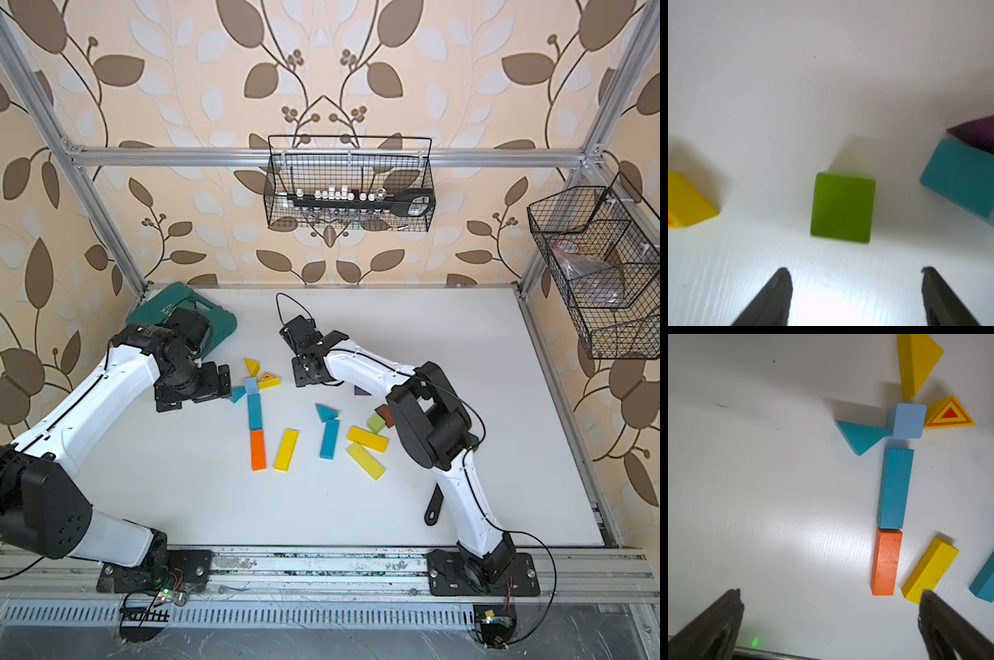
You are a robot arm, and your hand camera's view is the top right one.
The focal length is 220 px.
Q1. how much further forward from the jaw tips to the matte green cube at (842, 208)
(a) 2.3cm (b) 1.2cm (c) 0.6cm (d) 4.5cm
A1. (a)

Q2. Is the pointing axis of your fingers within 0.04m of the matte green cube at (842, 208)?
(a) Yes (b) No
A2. (a)

